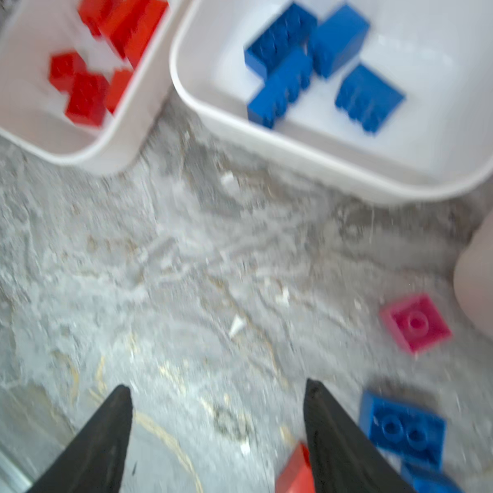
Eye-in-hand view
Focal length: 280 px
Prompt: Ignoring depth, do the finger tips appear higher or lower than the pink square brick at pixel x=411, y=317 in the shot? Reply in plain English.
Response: The finger tips are lower in the shot.

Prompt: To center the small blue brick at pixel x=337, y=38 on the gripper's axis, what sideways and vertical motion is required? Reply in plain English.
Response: Shift 11.0 centimeters right and 12.6 centimeters up.

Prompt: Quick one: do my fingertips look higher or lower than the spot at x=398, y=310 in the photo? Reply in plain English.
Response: The fingertips are lower in the photo.

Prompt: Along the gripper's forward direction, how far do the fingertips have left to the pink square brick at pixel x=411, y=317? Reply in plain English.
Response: About 9.6 centimeters.

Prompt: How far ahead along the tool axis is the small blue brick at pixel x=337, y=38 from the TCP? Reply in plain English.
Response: 21.8 centimeters forward.

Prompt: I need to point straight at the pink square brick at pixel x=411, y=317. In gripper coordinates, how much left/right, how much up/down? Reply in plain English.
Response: It's 15.1 centimeters right and 5.2 centimeters down.

